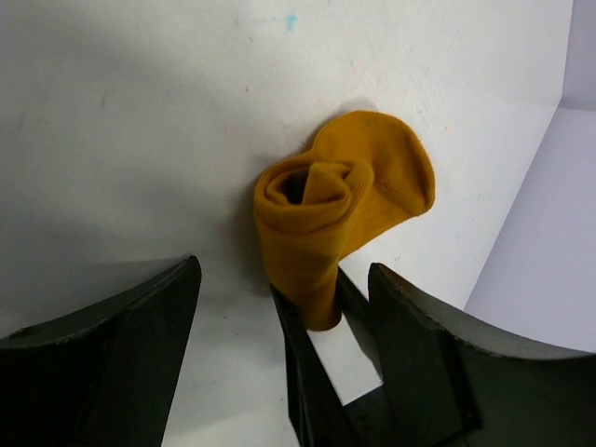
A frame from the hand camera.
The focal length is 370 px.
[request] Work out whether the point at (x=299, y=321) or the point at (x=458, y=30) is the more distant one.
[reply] The point at (x=458, y=30)
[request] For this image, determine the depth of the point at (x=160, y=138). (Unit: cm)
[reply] Around 12.1 centimeters
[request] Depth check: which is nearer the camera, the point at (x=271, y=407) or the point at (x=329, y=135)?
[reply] The point at (x=329, y=135)
